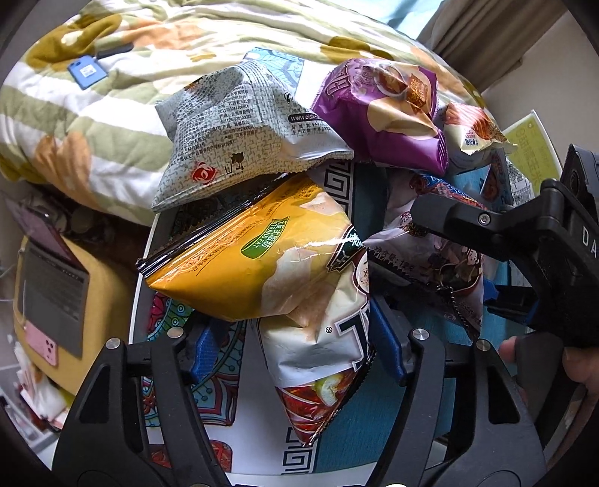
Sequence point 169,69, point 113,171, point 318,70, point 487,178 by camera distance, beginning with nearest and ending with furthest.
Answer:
1. point 487,178
2. point 318,70
3. point 113,171
4. point 169,69

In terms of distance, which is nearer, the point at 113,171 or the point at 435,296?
the point at 435,296

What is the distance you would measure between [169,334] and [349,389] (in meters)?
0.069

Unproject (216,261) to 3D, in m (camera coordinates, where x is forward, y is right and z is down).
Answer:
(0.068, -0.026, 0.010)

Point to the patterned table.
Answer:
(337,431)

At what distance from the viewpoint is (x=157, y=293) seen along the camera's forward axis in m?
0.103

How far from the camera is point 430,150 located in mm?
120

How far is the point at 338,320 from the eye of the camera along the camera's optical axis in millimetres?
69

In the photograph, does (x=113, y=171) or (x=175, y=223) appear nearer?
(x=175, y=223)

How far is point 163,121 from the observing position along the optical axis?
11.9cm

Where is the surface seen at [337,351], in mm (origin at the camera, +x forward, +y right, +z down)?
(69, 13, 41)

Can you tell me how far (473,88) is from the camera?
0.796 meters

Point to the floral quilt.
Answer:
[112, 112]

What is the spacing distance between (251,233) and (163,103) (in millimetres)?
124

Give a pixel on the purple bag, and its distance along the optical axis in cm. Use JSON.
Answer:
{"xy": [378, 124], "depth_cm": 12.7}

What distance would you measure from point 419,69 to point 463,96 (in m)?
0.870

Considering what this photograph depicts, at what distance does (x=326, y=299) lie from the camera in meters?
0.072

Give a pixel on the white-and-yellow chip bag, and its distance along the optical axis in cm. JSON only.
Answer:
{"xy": [285, 285], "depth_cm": 6.8}

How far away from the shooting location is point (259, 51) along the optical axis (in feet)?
0.653

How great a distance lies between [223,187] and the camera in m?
0.105

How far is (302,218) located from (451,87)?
3.237 feet
